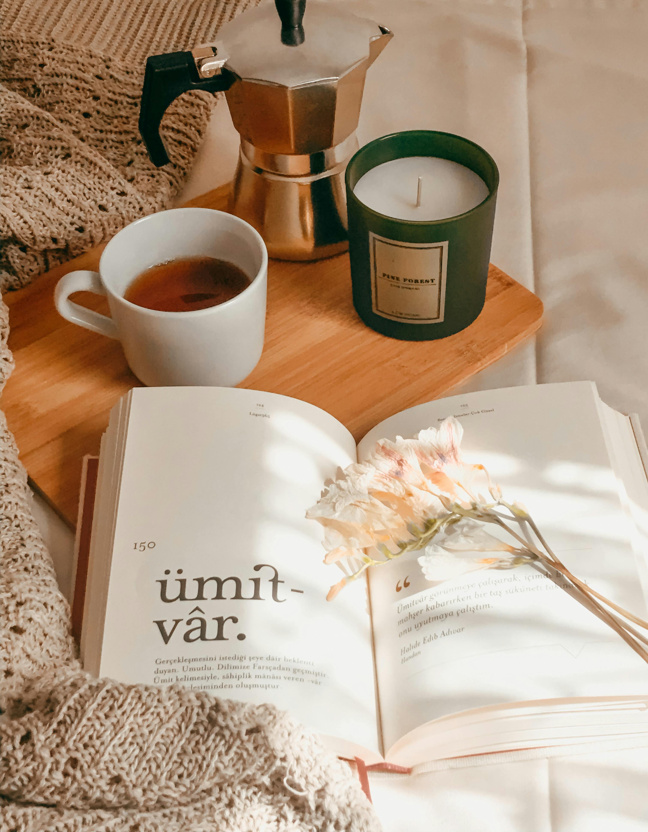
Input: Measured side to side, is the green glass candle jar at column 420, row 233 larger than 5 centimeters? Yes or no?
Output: Yes.
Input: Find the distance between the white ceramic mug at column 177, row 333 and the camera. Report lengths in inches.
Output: About 23.3 inches.
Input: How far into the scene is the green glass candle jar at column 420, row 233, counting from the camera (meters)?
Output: About 0.596 meters.
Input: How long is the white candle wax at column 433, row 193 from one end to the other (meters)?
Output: About 0.071 meters.
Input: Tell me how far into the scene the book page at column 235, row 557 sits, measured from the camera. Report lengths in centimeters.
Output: About 53.7 centimeters.
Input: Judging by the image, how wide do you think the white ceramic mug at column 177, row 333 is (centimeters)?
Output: About 10.9 centimeters.
